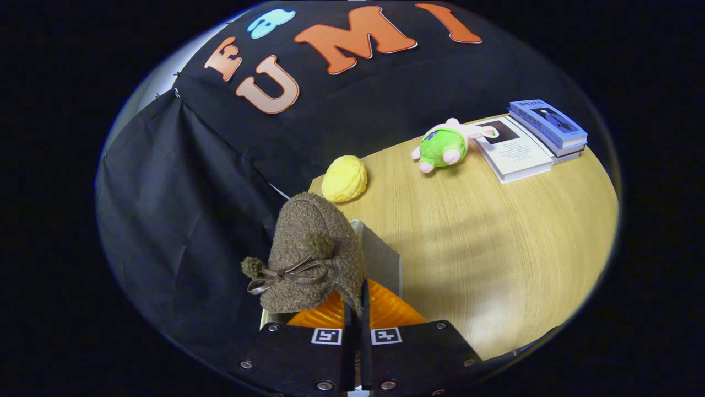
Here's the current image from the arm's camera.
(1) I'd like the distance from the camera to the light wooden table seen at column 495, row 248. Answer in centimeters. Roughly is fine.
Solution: 25 centimeters, roughly.
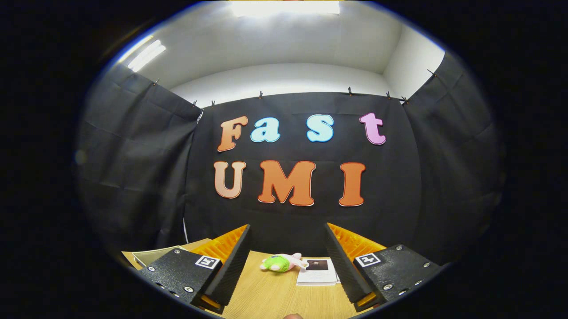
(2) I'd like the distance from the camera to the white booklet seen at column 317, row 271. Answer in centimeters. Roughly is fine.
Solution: 47 centimeters, roughly.
